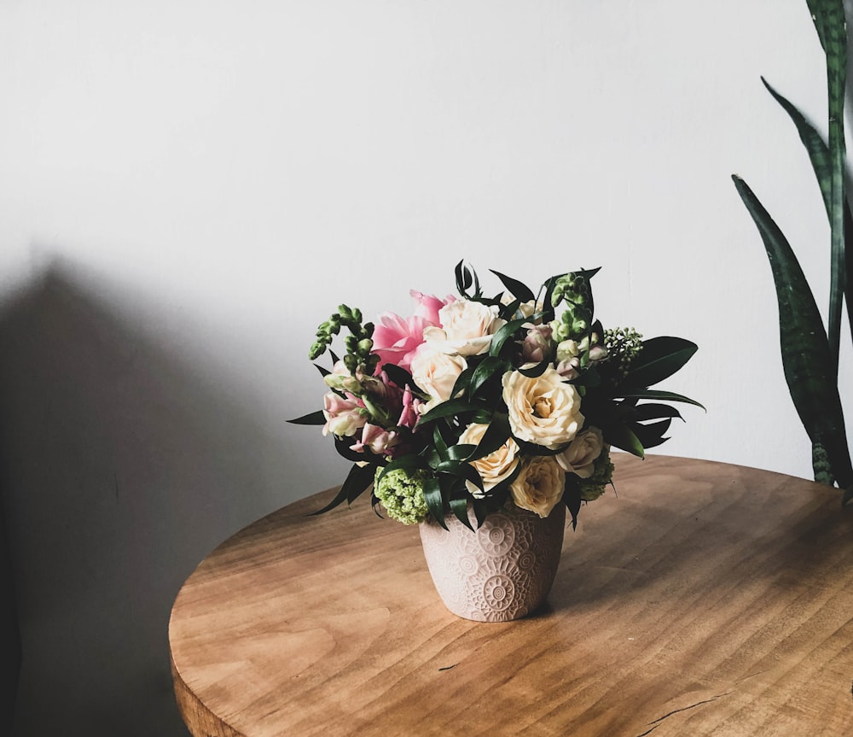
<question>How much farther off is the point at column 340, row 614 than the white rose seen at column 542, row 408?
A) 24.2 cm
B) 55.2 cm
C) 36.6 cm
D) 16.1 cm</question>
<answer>D</answer>
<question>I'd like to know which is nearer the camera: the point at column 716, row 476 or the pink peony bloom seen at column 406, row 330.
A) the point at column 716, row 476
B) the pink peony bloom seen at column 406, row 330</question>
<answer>B</answer>
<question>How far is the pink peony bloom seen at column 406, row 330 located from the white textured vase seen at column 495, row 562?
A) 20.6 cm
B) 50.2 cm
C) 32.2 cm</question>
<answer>A</answer>
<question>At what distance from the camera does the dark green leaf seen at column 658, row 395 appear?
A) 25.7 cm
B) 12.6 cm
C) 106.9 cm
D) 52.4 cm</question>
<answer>C</answer>
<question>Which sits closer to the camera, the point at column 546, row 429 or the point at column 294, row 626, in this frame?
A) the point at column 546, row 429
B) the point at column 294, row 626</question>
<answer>A</answer>
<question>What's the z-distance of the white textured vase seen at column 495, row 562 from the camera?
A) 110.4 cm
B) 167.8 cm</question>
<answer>A</answer>
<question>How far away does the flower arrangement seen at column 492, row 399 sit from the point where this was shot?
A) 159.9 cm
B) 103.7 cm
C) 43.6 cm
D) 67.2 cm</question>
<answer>B</answer>
